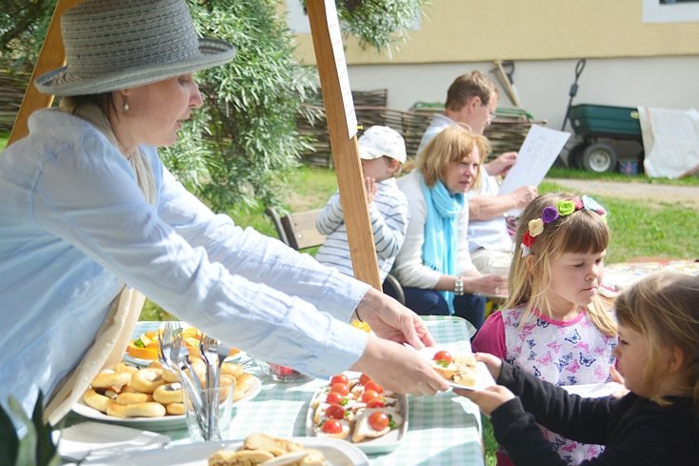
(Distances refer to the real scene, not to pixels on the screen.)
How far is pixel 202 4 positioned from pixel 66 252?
3026mm

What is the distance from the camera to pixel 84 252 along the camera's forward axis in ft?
5.83

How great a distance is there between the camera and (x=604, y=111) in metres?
13.2

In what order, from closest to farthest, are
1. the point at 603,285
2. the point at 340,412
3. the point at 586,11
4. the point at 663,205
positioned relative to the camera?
the point at 340,412
the point at 603,285
the point at 663,205
the point at 586,11

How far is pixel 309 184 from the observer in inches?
452

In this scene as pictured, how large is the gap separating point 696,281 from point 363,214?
3.47 ft

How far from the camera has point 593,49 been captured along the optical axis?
45.2 ft

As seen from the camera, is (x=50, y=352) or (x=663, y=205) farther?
(x=663, y=205)

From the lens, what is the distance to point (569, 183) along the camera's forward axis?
12.1 m

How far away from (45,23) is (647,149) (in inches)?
422

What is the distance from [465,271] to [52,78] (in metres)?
3.47

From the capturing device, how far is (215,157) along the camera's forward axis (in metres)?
4.98

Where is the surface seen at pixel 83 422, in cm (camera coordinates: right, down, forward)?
(-61, 43, 205)

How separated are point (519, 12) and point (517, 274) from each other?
37.7ft

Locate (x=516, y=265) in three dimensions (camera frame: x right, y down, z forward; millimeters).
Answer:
(545, 106, 2954)

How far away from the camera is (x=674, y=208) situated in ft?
35.1

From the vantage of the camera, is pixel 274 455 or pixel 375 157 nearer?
pixel 274 455

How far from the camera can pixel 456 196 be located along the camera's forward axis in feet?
16.7

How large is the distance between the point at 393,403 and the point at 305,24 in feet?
34.5

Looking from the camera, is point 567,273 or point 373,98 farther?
point 373,98

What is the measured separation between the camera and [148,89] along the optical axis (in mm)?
1935

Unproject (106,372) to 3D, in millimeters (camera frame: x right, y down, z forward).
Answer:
(-584, 334, 2164)

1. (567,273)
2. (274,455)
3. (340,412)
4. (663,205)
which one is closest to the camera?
(274,455)
